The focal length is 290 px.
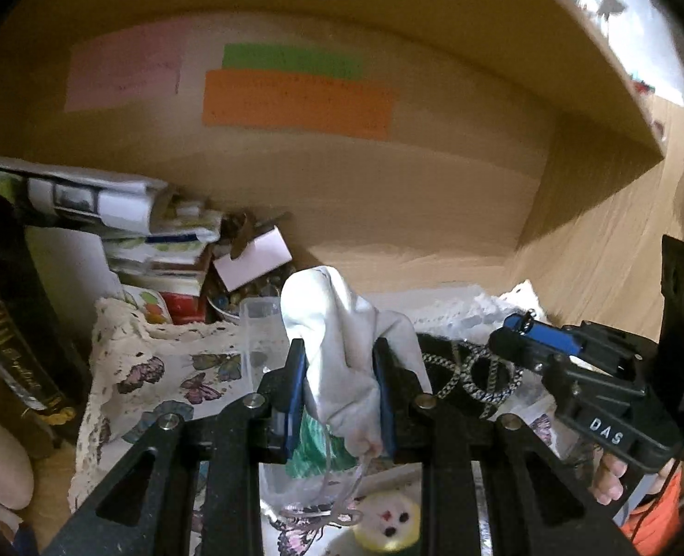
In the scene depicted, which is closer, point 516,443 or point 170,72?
point 516,443

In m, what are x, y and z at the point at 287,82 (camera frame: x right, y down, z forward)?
(-0.055, -0.200, 0.237)

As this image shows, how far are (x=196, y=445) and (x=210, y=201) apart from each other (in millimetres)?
281

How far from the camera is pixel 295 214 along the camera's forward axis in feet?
1.082

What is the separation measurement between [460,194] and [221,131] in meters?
0.327

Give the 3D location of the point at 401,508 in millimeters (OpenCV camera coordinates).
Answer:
(38, 147, 135)

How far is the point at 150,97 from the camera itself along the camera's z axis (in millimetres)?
197

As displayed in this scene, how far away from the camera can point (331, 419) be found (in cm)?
9.4

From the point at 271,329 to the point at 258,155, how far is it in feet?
0.603

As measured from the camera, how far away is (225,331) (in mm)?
253

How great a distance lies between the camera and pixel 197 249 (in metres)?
0.199

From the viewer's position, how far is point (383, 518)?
0.423 feet

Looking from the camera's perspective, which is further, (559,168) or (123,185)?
(559,168)

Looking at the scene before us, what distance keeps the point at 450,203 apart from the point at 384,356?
1.131 ft

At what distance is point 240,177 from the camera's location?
0.285 m

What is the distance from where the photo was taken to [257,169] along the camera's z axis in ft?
0.936

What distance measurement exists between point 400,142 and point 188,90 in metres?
0.248

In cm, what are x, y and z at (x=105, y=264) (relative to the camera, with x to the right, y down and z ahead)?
(-17.7, -1.0, 15.8)

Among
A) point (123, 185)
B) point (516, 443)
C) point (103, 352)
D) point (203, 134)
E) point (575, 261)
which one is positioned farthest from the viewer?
point (575, 261)

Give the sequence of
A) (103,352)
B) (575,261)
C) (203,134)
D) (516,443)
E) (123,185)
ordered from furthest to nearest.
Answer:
(575,261)
(203,134)
(103,352)
(123,185)
(516,443)

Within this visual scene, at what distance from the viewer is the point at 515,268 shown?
0.483 meters

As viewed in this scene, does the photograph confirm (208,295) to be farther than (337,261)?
No

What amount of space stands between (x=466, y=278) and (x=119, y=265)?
512 millimetres
